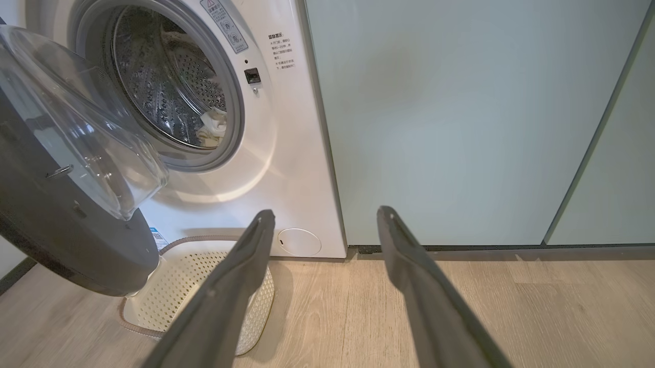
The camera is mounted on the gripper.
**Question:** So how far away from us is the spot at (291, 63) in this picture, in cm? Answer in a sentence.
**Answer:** The spot at (291, 63) is at a depth of 35.8cm.

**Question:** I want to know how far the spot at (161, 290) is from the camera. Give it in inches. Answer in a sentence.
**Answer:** The z-distance from the camera to the spot at (161, 290) is 22.9in.

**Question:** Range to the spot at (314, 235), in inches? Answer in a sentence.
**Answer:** The spot at (314, 235) has a depth from the camera of 23.3in.

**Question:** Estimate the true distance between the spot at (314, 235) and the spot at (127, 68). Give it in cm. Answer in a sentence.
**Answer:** The real-world distance between the spot at (314, 235) and the spot at (127, 68) is approximately 59.5cm.

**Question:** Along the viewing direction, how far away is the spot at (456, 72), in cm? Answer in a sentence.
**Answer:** From where the picture was taken, the spot at (456, 72) is about 33.6cm away.

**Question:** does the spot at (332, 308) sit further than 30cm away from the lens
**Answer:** yes

